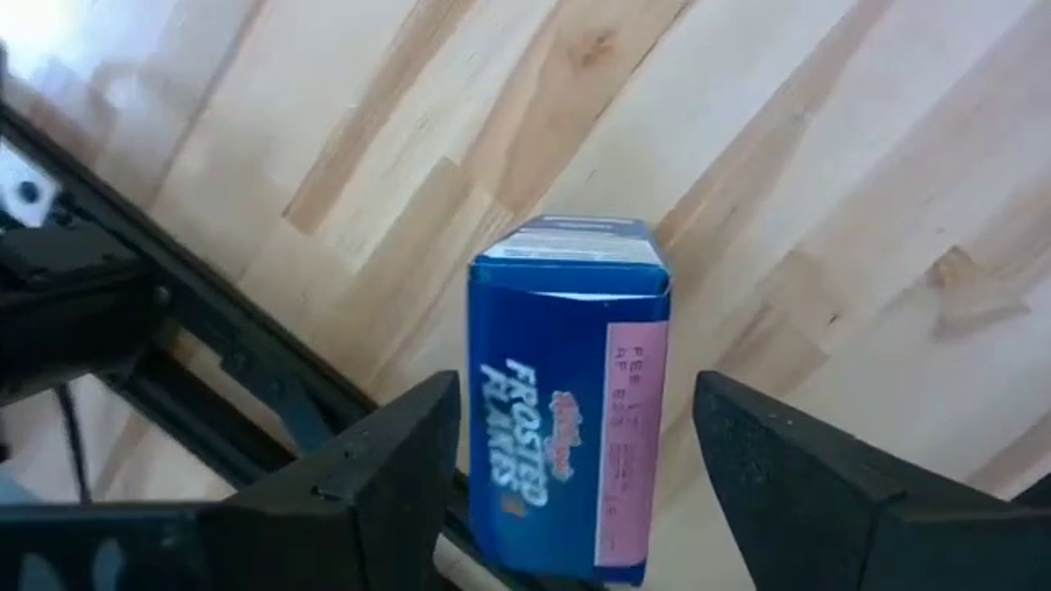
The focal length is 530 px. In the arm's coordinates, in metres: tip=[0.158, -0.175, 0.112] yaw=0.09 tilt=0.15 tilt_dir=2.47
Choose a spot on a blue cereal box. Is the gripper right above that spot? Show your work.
Blue cereal box: pixel (570, 281)
Where the gripper would land: (579, 393)
Offset right in the picture ≈ -0.002 m
Offset up in the picture ≈ 0.024 m
Picture right, in the arm's axes = (cos(yaw), sin(yaw)) = (cos(0.09), sin(0.09)) = (0.996, 0.090)
Picture up, in the arm's axes = (-sin(yaw), cos(yaw)) = (-0.090, 0.996)
Move = offset right × picture right + offset up × picture up = -0.002 × (0.996, 0.090) + 0.024 × (-0.090, 0.996) = (-0.004, 0.024) m
Goal = tip + move = (0.158, -0.175) + (-0.004, 0.024) = (0.154, -0.151) m
Distance to move = √((-0.004)² + 0.024²) = 0.024 m
Lined up (within 0.02 m)? 0.024 ≥ 0.02, so no
